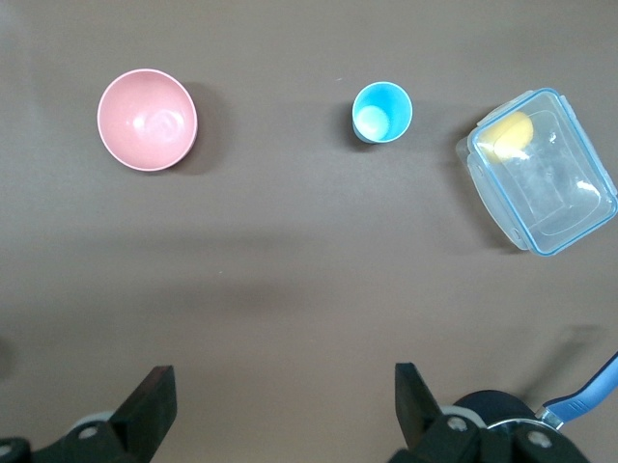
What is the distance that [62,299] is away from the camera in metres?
0.584

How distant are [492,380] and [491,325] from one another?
0.303 feet

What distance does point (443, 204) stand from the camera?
569 millimetres

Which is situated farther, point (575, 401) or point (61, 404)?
point (61, 404)

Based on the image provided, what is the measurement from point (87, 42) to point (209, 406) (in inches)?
23.17

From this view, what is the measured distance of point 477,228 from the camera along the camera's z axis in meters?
0.572

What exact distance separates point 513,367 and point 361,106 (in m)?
0.474

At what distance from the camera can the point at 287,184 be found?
1.856ft

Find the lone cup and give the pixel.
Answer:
(382,111)

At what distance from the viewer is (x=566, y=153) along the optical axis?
50.5 centimetres

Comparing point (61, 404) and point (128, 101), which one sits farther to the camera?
point (61, 404)

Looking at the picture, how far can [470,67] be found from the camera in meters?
0.548

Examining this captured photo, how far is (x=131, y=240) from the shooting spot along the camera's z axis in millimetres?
575

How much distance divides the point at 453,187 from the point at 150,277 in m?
0.487

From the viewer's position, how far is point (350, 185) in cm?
56.6

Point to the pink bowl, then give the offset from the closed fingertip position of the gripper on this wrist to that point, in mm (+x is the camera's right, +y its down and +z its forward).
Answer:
[148, 119], offset (-230, -228, 383)

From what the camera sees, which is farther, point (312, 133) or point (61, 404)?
point (61, 404)

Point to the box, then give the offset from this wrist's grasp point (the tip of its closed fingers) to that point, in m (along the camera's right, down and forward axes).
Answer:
(541, 173), offset (0.325, -0.142, 0.343)

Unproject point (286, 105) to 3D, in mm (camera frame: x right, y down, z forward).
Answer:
(-37, -189, 554)

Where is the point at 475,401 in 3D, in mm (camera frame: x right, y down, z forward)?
(258, 265, 582)
